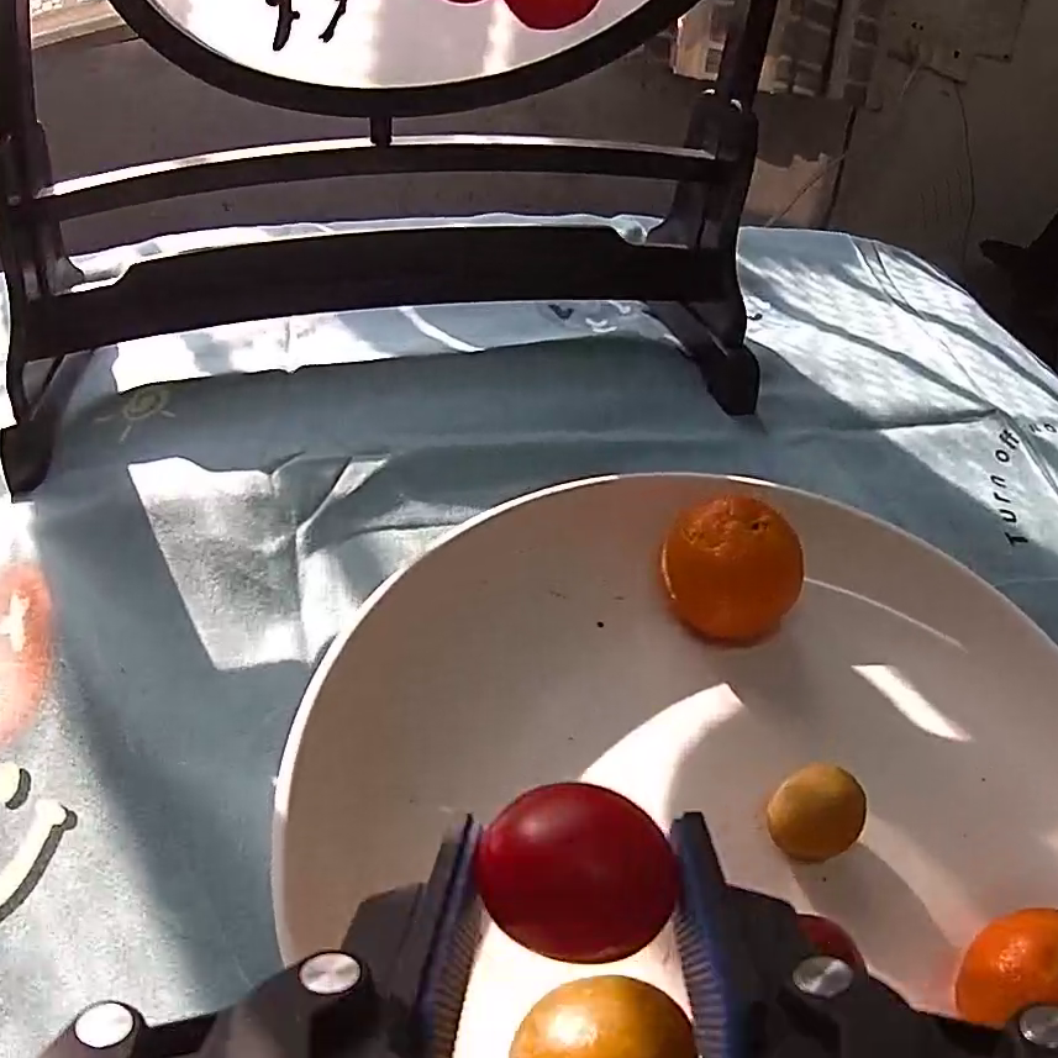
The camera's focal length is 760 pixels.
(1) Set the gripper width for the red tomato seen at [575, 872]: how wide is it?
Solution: About 2.9 cm, judging by the image.
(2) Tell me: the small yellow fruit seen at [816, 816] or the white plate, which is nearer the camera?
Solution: Going with the small yellow fruit.
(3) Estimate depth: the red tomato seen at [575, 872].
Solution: Around 10.5 cm.
